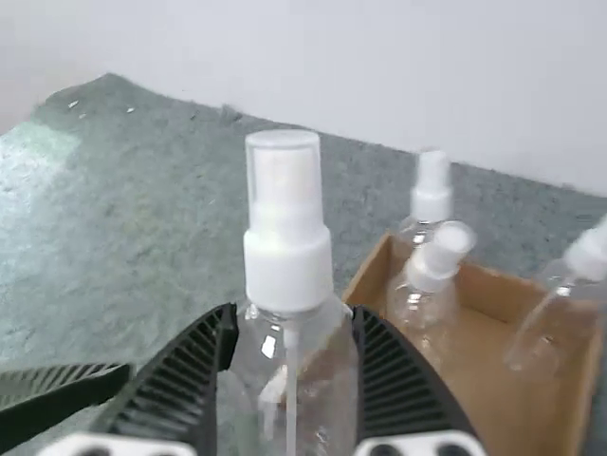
Measure the straight-line distance from pixel [214, 178] to pixel [222, 228].
[A] 3 inches [B] 2 inches

[A]

Estimate the extra distance from the camera to pixel [214, 178] compared with pixel [389, 369].
[A] 60 inches [B] 15 inches [C] 30 inches [D] 8 inches

[B]

For this image, is pixel [142, 83] less than 40 inches away from the camera?
[A] Yes [B] No

[A]

what is distance of pixel [290, 81] to the camera
[A] 7 inches [B] 11 inches [C] 20 inches [D] 4 inches

[C]

How far is it from pixel [233, 119] over to pixel [290, 81]?
[A] 6 inches [B] 10 inches [C] 4 inches [D] 3 inches

[C]

